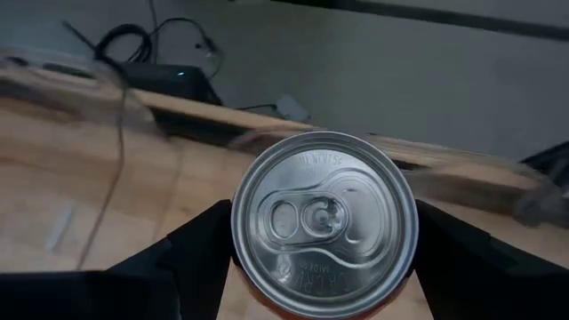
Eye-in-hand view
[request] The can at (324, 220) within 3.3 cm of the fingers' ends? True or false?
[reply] true
